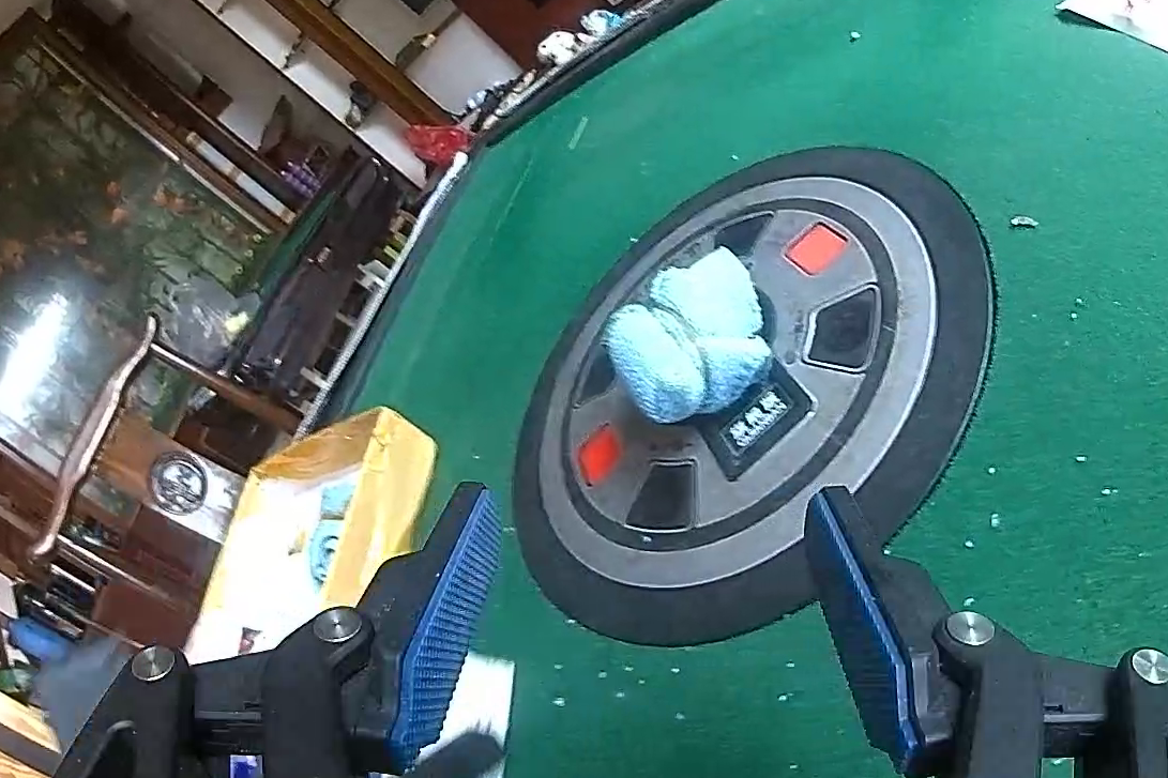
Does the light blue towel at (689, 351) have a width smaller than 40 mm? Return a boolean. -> false
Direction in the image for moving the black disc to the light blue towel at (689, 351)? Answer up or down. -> up
